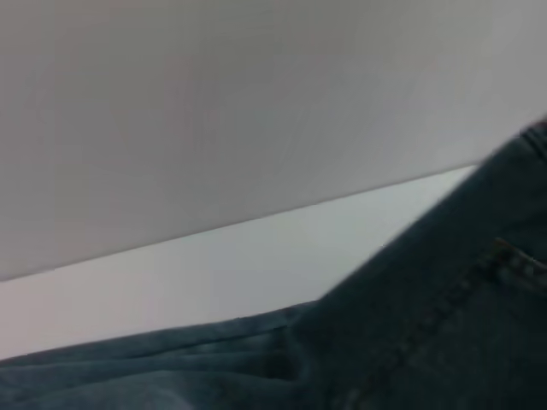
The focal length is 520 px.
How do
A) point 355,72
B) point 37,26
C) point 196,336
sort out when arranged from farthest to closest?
point 355,72, point 196,336, point 37,26

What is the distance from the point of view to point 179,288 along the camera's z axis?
0.308m

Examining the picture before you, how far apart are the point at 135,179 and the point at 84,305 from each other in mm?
75

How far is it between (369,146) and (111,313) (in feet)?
0.793

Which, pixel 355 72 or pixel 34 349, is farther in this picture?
pixel 355 72

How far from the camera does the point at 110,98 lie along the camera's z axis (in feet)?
0.860

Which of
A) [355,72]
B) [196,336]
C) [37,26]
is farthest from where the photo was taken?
[355,72]

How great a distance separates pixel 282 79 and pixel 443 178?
0.250 metres

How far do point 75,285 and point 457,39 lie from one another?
1.090 ft

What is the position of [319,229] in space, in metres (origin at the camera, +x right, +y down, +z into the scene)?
(0.038, 0.017, 0.391)

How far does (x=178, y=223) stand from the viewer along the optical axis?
0.342 meters

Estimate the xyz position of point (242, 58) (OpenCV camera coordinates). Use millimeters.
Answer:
(-15, -84, 296)

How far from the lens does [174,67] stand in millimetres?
272

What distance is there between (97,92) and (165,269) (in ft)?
0.378

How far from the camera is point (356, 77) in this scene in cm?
36.5

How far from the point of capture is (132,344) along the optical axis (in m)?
0.265

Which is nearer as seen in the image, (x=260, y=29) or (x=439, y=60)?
(x=260, y=29)

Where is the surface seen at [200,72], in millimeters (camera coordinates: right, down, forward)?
(-37, -73, 284)

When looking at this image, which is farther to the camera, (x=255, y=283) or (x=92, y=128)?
(x=255, y=283)

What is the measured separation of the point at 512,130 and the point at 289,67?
33.4cm

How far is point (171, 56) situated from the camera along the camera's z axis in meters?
0.268

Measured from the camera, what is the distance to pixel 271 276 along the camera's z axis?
333 mm

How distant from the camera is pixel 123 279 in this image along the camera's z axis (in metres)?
0.305
